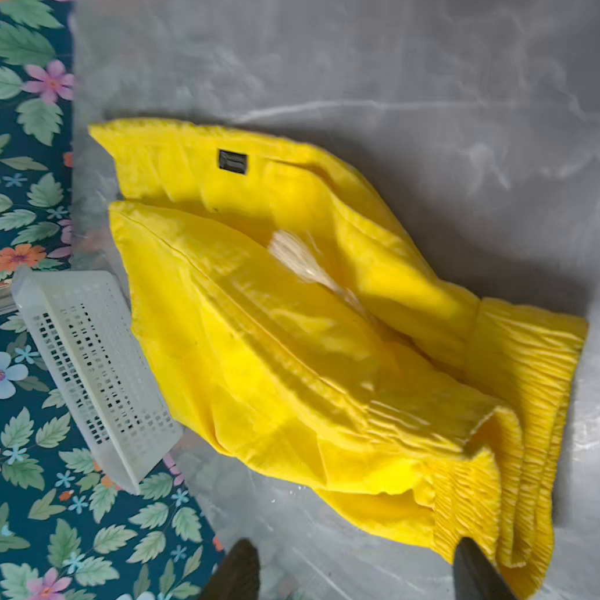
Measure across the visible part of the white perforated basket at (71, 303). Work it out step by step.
Actual span ≈ 29.7 cm
Opposite edges: (56, 272), (148, 471)
Span in pixels = √((148 − 56)² + (471 − 272)²) = 219 px
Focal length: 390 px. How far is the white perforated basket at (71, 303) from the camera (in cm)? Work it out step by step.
Depth = focal length × actual span / span in pixels = 390 × 29.7 / 219 = 52.9 cm
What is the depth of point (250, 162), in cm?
28.9
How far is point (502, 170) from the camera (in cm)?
18.6
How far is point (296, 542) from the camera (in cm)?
52.3
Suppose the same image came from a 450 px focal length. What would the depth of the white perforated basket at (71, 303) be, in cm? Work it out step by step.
Depth = focal length × actual span / span in pixels = 450 × 29.7 / 219 = 61.0 cm
